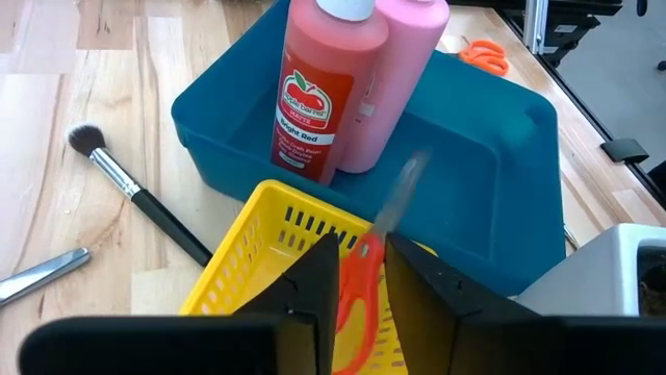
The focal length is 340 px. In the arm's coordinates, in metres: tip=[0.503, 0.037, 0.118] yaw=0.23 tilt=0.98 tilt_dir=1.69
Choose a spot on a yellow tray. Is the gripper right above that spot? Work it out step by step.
Yellow tray: at (285, 218)
Where the gripper would land: (319, 336)
Offset right in the picture ≈ -0.027 m
Offset up in the picture ≈ 0.060 m
Picture right, in the arm's axes = (cos(yaw), sin(yaw)) = (cos(0.23), sin(0.23)) = (0.974, 0.228)
Picture up, in the arm's axes = (-sin(yaw), cos(yaw)) = (-0.228, 0.974)
Move = offset right * picture right + offset up * picture up = -0.027 * (0.974, 0.228) + 0.060 * (-0.228, 0.974) = (-0.040, 0.052) m
Target = tip + move = (0.503, 0.037) + (-0.040, 0.052) = (0.463, 0.089) m
Distance to move = sqrt((-0.040)^2 + 0.052^2) = 0.066 m
Lined up (within 0.02 m)? 0.066 >= 0.02, so no
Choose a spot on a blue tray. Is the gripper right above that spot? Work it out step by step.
Blue tray: at (484, 213)
Where the gripper would land: (319, 336)
Offset right in the picture ≈ 0.144 m
Offset up in the picture ≈ 0.107 m
Picture right, in the arm's axes = (cos(yaw), sin(yaw)) = (cos(0.23), sin(0.23)) = (0.974, 0.228)
Picture up, in the arm's axes = (-sin(yaw), cos(yaw)) = (-0.228, 0.974)
Move = offset right * picture right + offset up * picture up = 0.144 * (0.974, 0.228) + 0.107 * (-0.228, 0.974) = (0.116, 0.137) m
Target = tip + move = (0.503, 0.037) + (0.116, 0.137) = (0.619, 0.174) m
Distance to move = sqrt(0.116^2 + 0.137^2) = 0.180 m
Lined up (within 0.02 m)? 0.180 >= 0.02, so no
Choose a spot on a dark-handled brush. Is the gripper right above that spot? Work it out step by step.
Dark-handled brush: at (86, 142)
Where the gripper would land: (319, 336)
Offset right in the picture ≈ -0.170 m
Offset up in the picture ≈ 0.114 m
Picture right, in the arm's axes = (cos(yaw), sin(yaw)) = (cos(0.23), sin(0.23)) = (0.974, 0.228)
Picture up, in the arm's axes = (-sin(yaw), cos(yaw)) = (-0.228, 0.974)
Move = offset right * picture right + offset up * picture up = -0.170 * (0.974, 0.228) + 0.114 * (-0.228, 0.974) = (-0.192, 0.072) m
Target = tip + move = (0.503, 0.037) + (-0.192, 0.072) = (0.311, 0.109) m
Distance to move = sqrt((-0.192)^2 + 0.072^2) = 0.205 m
Lined up (within 0.02 m)? 0.205 >= 0.02, so no
